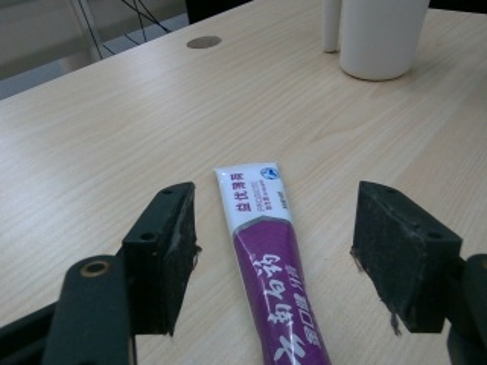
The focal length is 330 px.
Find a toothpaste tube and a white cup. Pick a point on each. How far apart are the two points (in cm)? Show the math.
Toothpaste tube: at (253, 192), depth: about 19.6 cm
White cup: at (382, 23), depth: about 28.0 cm
Gap across the image: about 18.0 cm
Depth gap = 28.0 - 19.6 = 8.4 cm
Straight-line distance = sqrt(gap across the image^2 + depth gap^2) = sqrt(18.0^2 + 8.4^2) = 19.9 cm
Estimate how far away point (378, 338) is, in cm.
14.5
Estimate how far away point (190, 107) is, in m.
0.317
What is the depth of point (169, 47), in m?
0.450
